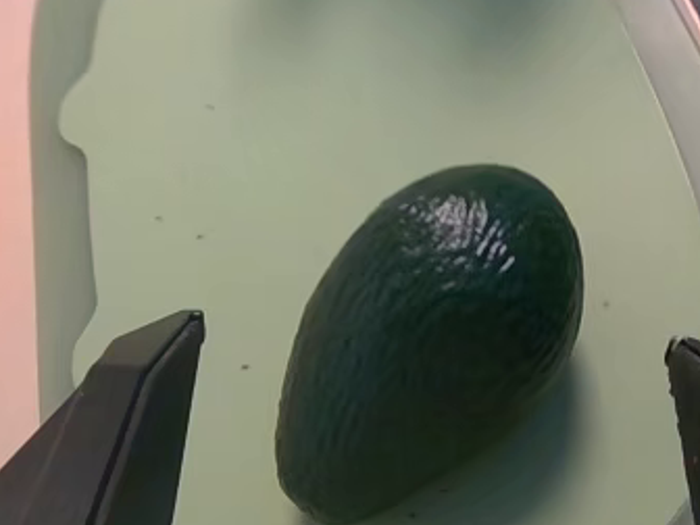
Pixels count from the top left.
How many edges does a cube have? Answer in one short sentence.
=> A cube has 12 edges.
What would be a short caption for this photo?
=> Shiny avocado between gripper fingers
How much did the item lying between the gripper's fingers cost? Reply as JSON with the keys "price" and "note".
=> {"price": null, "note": "The photo can't show what it cost."}
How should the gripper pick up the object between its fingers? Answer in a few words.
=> Gently, across its narrower side
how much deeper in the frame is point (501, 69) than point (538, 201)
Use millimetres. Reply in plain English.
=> by 80 mm
